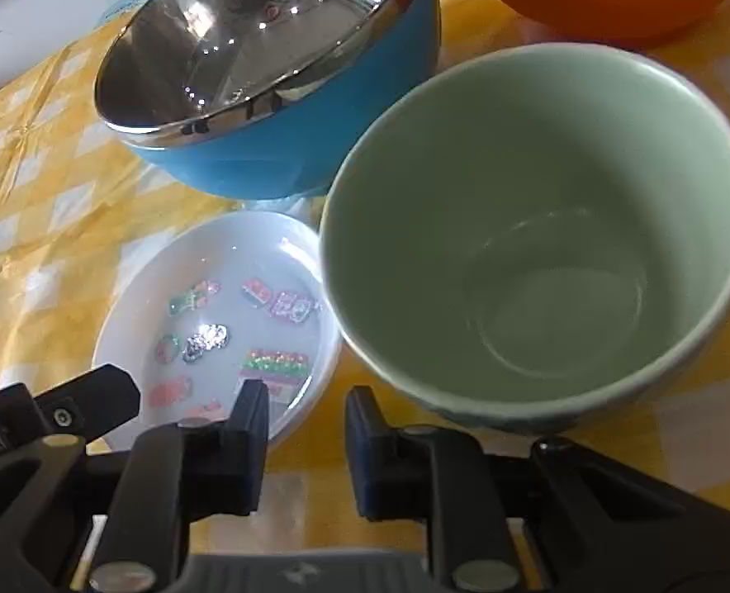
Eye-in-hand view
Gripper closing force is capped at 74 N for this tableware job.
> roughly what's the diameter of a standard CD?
A standard CD is 12 cm across.
> The green bowl at 540,234 nearer to the lens than the spot at 128,581?
no
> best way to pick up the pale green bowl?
Grip the rim gently, keep it level
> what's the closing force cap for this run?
The closing force cap is 74 N.
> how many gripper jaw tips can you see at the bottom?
Two
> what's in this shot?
A black gripper is over a yellow and white checked tablecloth with a pale green bowl, a blue bowl with a shiny metallic inside, a white plate with colorful decorations, and part of an orange object.
